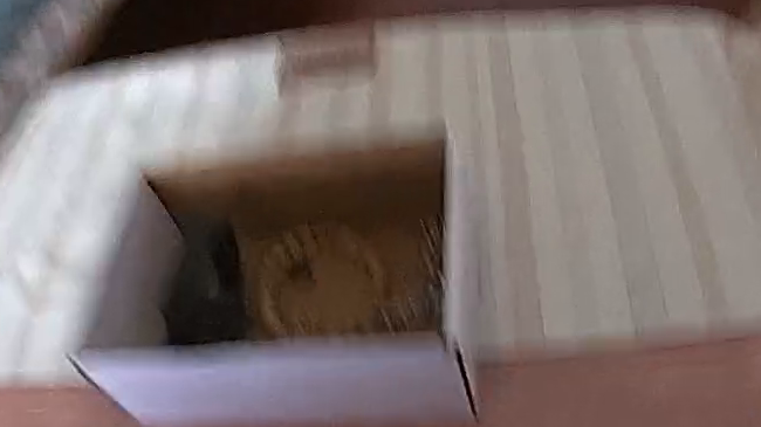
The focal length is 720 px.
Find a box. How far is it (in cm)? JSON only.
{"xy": [381, 195], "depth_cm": 37.9}
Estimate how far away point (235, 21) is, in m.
1.401
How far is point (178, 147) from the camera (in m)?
0.482
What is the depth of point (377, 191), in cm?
37.7
